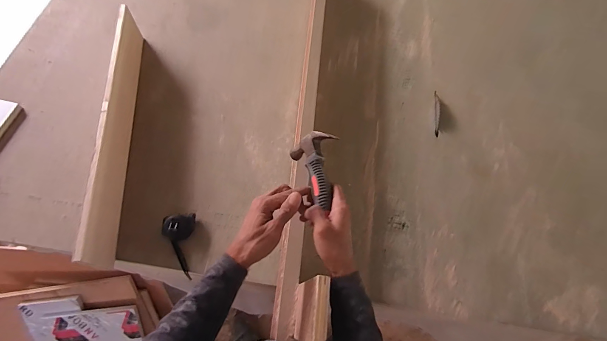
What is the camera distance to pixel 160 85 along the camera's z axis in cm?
88.0

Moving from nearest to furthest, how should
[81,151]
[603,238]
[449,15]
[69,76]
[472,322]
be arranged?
[472,322] < [603,238] < [81,151] < [69,76] < [449,15]

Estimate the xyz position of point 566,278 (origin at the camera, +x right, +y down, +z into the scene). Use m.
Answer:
(0.560, 0.232, 0.673)

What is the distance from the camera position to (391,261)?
0.693 m

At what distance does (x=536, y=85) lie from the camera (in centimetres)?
93.3

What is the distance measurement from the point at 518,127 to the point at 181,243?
91.8 cm

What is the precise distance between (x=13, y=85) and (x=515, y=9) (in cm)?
157.6

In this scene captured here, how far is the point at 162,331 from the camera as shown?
1.335 feet

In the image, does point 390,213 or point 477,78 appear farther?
point 477,78

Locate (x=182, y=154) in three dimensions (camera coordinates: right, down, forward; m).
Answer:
(-0.310, -0.041, 0.792)

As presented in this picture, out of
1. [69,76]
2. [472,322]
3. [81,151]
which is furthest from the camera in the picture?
[69,76]

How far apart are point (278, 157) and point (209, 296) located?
16.97 inches

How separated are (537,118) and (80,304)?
1.512 metres

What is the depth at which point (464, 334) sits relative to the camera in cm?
96.1

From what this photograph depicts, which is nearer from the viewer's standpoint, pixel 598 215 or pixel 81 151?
pixel 598 215

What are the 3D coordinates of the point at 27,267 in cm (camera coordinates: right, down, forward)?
(-102.7, 36.3, 113.1)

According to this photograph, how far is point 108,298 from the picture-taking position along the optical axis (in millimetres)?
1020

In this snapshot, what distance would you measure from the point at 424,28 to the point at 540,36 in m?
0.401

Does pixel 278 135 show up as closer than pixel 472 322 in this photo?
No

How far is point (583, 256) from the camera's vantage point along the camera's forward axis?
2.268ft

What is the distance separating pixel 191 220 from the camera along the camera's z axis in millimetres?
708

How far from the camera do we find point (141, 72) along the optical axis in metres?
0.899

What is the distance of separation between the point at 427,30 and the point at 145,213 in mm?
986
